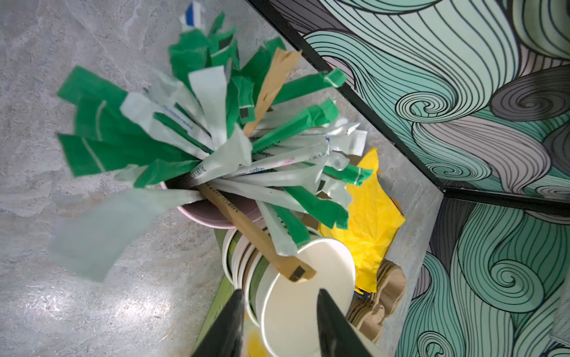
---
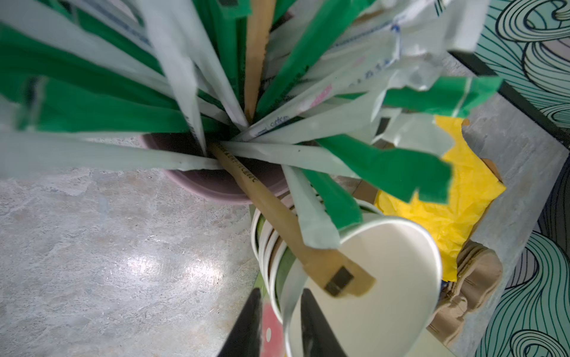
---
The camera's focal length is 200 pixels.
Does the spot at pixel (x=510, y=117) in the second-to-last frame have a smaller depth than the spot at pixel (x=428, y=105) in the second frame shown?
No.
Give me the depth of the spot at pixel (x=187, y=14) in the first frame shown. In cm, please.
7.5
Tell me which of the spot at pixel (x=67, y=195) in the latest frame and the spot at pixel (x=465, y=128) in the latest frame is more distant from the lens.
spot at pixel (x=465, y=128) in the latest frame
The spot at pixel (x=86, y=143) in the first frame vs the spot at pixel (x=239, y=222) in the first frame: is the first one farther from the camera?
No.
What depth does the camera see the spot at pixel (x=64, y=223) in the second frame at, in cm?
22.1
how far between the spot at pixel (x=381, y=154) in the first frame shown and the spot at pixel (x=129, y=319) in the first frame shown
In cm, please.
56.1
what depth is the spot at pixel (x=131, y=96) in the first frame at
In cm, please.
7.6
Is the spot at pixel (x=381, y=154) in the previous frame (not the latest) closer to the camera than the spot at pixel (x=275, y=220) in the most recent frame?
No.
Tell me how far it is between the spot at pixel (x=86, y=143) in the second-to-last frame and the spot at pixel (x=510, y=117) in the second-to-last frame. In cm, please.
58.6
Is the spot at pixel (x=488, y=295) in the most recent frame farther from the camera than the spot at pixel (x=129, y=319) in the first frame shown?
Yes.
